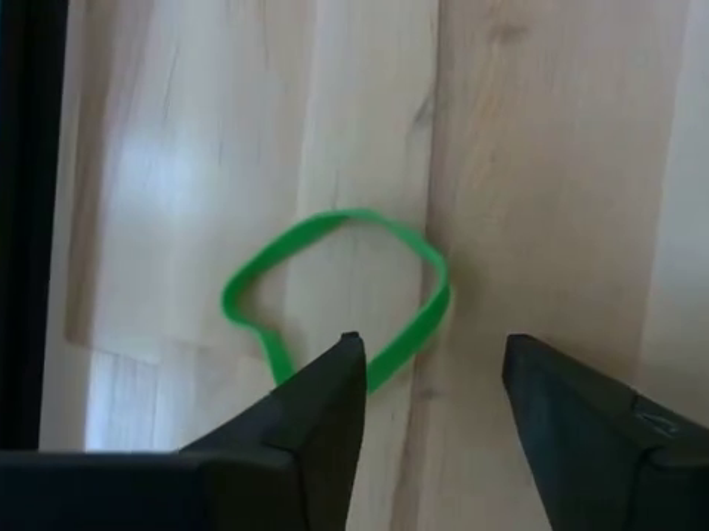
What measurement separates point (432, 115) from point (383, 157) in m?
0.015

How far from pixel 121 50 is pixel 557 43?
12.9 centimetres

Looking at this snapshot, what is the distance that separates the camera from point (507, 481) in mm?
105

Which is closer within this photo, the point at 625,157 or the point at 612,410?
the point at 612,410

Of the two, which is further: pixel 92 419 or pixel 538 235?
pixel 92 419

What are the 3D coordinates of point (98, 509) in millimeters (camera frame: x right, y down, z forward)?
(-20, 19, 38)

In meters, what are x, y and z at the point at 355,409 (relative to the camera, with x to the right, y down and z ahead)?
(0.000, 0.027, 0.089)

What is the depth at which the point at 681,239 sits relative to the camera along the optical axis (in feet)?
0.294

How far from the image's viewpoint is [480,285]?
10.7 cm

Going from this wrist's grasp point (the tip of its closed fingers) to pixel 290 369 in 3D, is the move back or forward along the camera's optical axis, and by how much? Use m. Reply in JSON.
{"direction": "forward", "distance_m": 0.019}

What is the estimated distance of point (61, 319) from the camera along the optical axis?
6.58 inches

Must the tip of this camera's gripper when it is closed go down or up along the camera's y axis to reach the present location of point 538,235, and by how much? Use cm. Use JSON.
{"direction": "up", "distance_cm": 2.7}

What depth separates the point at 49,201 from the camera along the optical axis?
0.167 m

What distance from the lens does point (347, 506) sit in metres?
0.086

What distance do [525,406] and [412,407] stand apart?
0.031 metres

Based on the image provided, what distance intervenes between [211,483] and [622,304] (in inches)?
3.47

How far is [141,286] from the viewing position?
15.2cm

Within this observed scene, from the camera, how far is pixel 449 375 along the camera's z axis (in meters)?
0.111

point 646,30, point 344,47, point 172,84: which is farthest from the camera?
point 172,84

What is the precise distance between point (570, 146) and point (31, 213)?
0.165 m

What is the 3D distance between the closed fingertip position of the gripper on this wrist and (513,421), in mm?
22

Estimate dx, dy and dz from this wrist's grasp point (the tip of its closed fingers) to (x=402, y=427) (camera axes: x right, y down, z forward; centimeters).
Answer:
(-0.8, 2.0, 0.8)

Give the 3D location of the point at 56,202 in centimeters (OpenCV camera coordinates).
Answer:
(-9.8, -2.1, 16.7)

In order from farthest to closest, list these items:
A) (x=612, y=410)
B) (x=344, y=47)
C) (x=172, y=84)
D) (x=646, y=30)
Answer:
(x=172, y=84) > (x=344, y=47) > (x=646, y=30) > (x=612, y=410)

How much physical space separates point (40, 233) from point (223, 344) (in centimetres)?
7.9

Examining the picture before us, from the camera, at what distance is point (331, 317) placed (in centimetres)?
12.3
